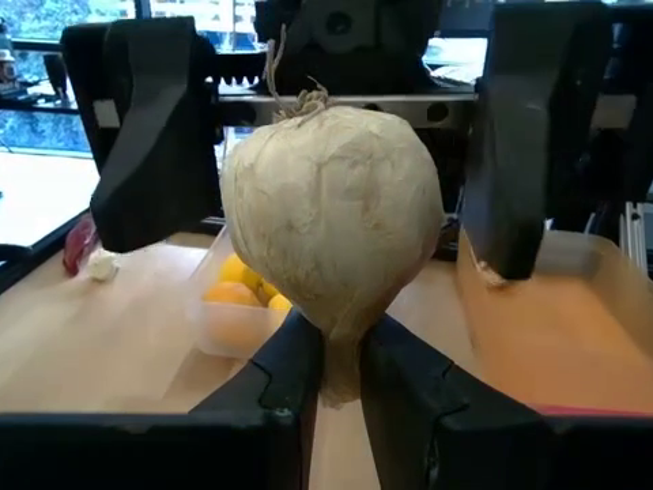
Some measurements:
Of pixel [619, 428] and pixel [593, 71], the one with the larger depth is pixel [593, 71].
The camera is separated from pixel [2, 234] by 235.8 cm.
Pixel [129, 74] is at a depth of 12.6 cm.
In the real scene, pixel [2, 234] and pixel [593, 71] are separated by 293.8 cm, point to point.
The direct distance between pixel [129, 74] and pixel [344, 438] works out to 31.0 cm.
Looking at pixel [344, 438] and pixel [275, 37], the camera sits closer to pixel [275, 37].
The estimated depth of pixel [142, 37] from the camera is 12.1 cm.
